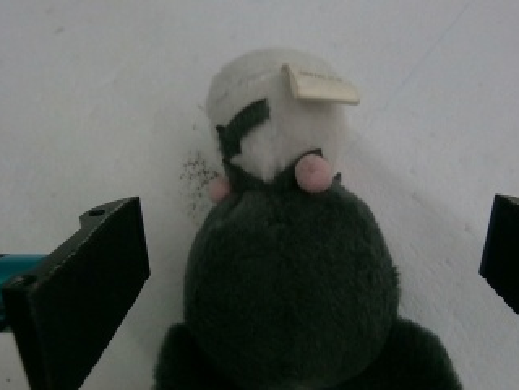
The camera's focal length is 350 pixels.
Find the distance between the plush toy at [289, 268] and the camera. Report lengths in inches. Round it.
It's about 3 in away.
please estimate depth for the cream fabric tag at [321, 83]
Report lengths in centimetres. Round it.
9 cm.
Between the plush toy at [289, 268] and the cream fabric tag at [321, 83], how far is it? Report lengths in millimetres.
Straight line: 49 mm.
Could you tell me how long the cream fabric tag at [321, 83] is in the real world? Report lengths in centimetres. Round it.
Around 2 cm long.
